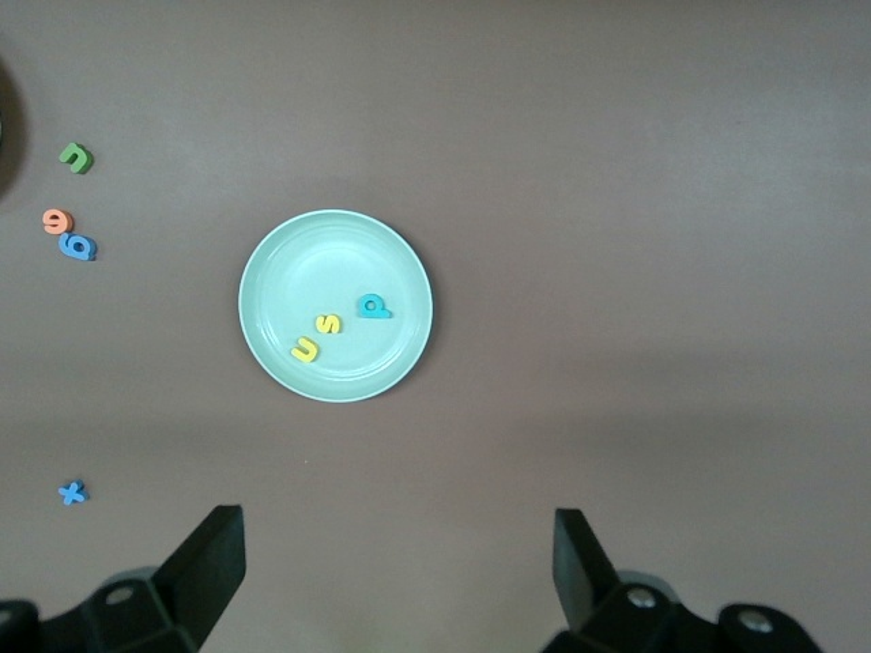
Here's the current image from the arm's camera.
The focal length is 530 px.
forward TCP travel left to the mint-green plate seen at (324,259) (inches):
16
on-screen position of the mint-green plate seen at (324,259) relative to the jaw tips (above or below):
above
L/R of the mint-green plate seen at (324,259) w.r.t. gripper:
left
